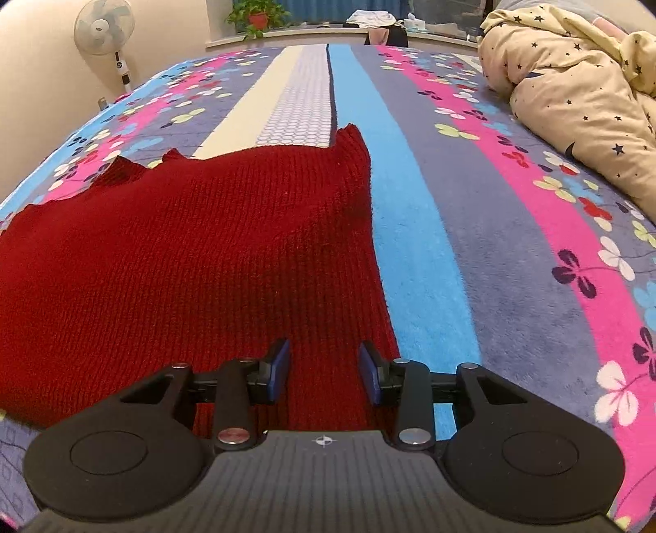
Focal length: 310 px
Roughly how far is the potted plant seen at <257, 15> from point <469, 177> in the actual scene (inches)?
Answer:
82.2 inches
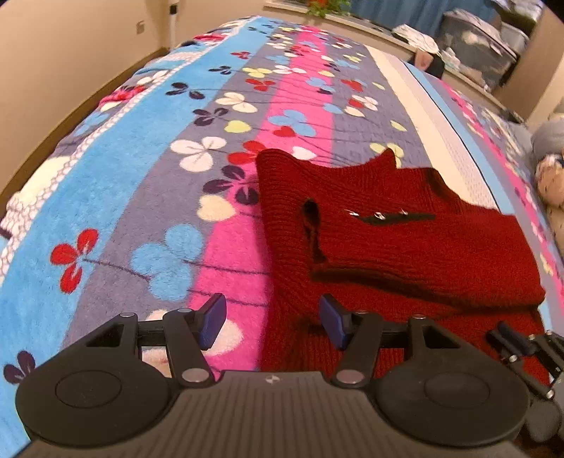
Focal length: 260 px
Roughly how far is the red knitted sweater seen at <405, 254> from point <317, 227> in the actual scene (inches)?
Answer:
3.6 inches
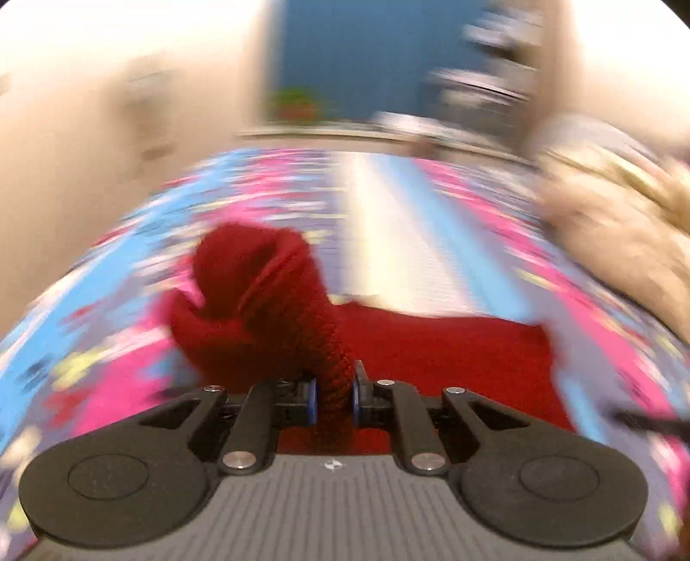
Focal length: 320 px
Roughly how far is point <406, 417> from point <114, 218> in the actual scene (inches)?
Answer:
81.9 inches
